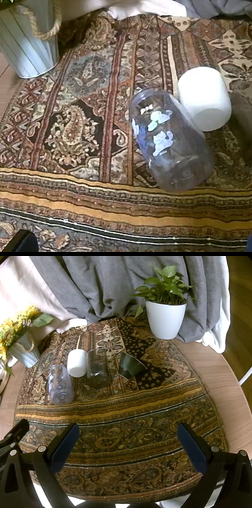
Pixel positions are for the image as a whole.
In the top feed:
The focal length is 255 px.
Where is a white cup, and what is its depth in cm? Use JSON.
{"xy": [206, 103], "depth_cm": 29.7}
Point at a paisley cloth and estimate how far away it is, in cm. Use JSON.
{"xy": [179, 250], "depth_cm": 25.4}
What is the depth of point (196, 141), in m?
0.255
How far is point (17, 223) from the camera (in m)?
0.281
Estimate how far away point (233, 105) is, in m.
0.321
